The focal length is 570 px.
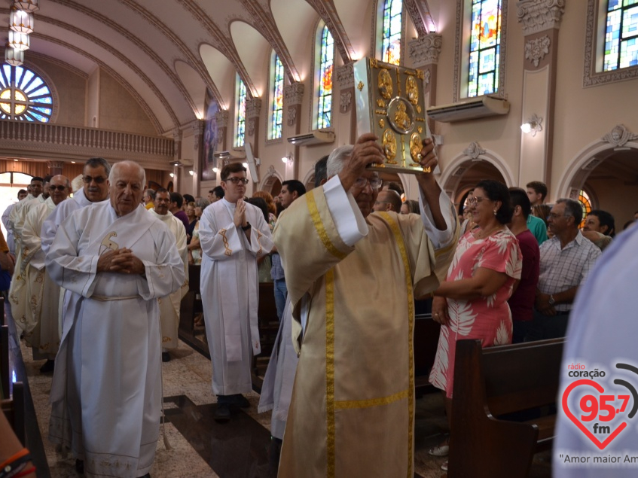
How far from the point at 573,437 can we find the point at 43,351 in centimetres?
553

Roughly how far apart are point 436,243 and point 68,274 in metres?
1.93

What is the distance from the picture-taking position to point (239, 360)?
14.2ft

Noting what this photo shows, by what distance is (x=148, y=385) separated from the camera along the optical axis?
3044 mm

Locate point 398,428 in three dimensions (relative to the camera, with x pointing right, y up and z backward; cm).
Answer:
(29, -69, -210)

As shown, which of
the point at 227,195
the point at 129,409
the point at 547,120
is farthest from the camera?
the point at 547,120

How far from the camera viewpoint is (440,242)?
213cm

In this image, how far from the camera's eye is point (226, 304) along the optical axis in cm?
439

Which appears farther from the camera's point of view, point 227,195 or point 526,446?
point 227,195

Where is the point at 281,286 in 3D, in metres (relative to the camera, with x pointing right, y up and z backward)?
(-0.35, -0.44, -5.31)

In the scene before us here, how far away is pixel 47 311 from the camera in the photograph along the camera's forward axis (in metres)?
5.39

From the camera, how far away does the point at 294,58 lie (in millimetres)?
16398

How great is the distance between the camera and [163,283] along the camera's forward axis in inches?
121

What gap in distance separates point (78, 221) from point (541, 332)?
128 inches

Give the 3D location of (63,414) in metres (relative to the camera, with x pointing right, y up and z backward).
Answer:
(-1.40, -0.96, -3.12)

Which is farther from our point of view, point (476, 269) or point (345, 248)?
point (476, 269)

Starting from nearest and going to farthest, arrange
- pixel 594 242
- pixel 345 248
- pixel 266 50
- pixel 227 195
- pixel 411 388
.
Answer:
pixel 345 248, pixel 411 388, pixel 227 195, pixel 594 242, pixel 266 50

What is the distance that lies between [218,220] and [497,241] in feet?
7.25

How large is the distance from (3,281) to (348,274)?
1674 millimetres

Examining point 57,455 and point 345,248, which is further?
point 57,455

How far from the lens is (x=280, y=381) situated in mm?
3169

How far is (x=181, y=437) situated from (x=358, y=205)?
2.46m

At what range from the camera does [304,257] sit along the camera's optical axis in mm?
1886
